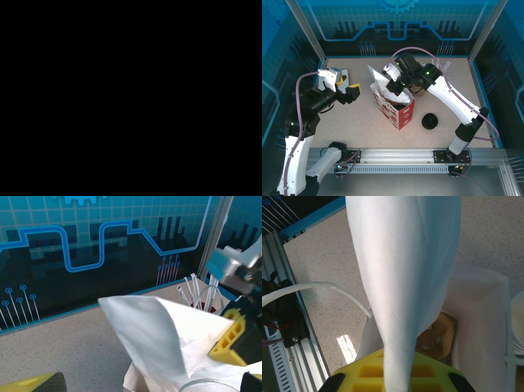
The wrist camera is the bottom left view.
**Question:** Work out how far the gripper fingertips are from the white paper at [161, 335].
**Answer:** The fingertips are 5.4in from the white paper at [161, 335].

